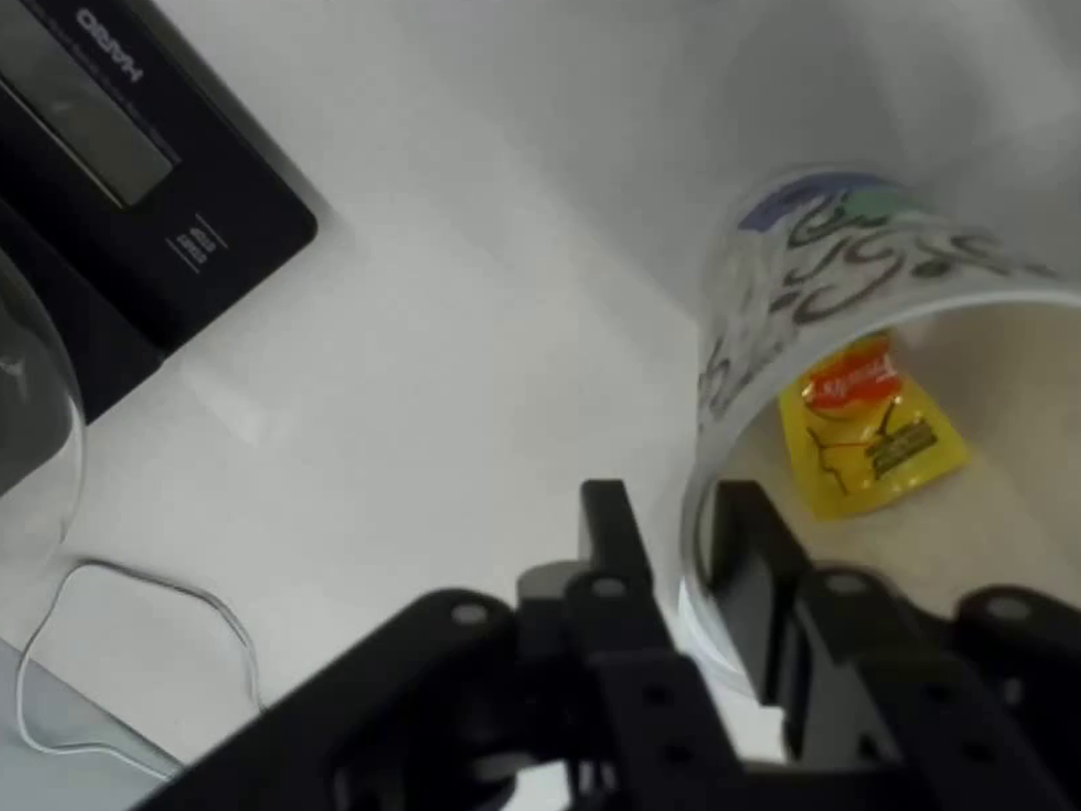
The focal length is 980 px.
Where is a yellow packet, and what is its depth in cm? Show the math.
Location: (872, 436)
Endpoints: (791, 469), (926, 394)
Size in the image = √((926 − 791)² + (469 − 394)²) = 154 px
True size ≈ 3.3 cm
Depth = focal length × true size / size in the image = 980 × 3.3 / 154 = 21.0 cm
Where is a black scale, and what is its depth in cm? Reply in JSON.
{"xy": [173, 204], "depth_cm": 23.1}
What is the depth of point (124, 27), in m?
0.213
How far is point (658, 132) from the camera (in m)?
0.238
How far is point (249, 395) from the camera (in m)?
0.275
